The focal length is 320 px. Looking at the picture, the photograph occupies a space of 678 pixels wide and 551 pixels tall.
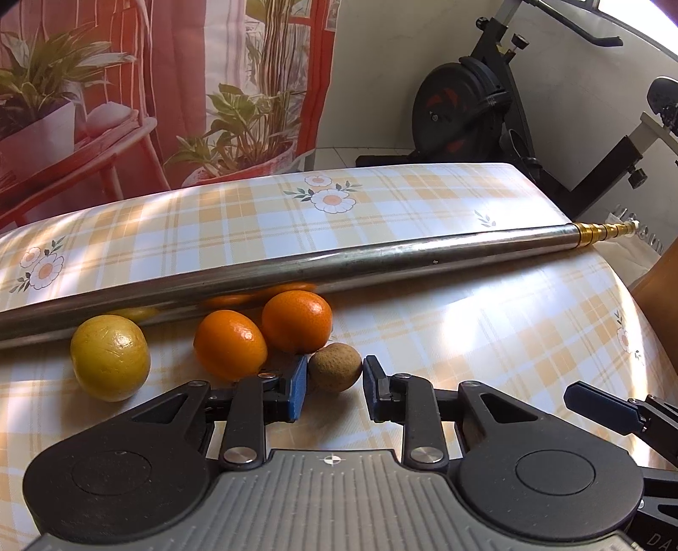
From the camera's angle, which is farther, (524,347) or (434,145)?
(434,145)

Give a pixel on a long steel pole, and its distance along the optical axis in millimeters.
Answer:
(339, 258), 193 millimeters

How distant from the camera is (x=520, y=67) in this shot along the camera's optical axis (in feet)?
2.643

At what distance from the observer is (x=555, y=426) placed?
6.0 centimetres

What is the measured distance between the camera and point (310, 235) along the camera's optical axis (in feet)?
0.802

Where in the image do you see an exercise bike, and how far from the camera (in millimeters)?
(474, 97), 826 millimeters

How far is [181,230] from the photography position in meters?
0.231

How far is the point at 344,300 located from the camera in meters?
0.207

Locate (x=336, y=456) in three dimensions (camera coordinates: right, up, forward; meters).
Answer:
(0.001, -0.036, 0.061)

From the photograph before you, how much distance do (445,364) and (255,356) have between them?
116 mm

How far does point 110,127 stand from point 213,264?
1.334 feet

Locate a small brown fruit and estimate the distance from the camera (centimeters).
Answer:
(334,366), 14.3 centimeters

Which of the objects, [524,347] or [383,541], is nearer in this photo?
[383,541]

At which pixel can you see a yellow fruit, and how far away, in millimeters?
(109,358), 120 millimeters

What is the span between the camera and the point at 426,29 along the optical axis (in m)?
0.922

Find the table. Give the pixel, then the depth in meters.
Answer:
(466, 322), 0.209 meters

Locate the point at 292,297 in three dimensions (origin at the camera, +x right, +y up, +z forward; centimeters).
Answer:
(-2.1, -0.5, 16.6)

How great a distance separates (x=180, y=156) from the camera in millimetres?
553

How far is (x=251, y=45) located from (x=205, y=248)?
1.776 feet

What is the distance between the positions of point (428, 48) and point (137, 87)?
1.155m

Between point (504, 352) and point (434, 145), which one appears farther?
point (434, 145)

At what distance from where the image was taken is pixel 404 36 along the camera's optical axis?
3.091 ft
